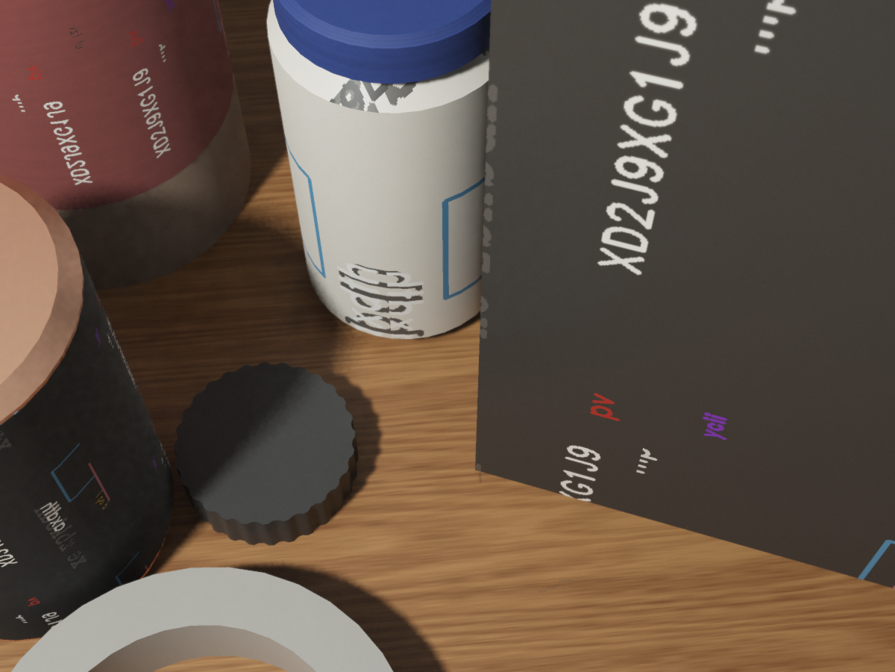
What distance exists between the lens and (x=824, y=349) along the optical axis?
26.1cm

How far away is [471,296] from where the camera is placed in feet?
1.211

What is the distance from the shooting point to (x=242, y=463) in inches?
13.60

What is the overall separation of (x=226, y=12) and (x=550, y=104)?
25.8 cm

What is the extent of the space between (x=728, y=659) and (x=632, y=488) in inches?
1.96

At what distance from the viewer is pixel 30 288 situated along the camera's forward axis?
260 mm

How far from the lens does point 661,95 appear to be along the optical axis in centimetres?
21.5

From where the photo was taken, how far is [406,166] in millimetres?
308

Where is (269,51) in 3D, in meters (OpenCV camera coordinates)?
(-0.061, -0.098, 0.444)

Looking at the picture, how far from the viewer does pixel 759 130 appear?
8.46 inches

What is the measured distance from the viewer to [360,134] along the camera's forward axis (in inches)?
11.78

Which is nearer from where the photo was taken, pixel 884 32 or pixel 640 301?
pixel 884 32

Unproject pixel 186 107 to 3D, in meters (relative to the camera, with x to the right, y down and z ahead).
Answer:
(-0.071, -0.062, 0.351)

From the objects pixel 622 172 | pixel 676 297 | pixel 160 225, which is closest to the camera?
pixel 622 172

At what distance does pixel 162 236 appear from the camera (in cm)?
38.0

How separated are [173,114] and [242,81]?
93mm

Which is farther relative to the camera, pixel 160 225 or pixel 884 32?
pixel 160 225

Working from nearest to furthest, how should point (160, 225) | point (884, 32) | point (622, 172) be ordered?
1. point (884, 32)
2. point (622, 172)
3. point (160, 225)

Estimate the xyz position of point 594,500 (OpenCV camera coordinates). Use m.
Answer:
(0.040, 0.045, 0.352)

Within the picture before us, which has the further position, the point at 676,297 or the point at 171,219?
the point at 171,219

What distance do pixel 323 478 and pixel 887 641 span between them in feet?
0.503

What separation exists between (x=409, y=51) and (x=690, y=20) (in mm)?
92

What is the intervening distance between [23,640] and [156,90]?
146 mm
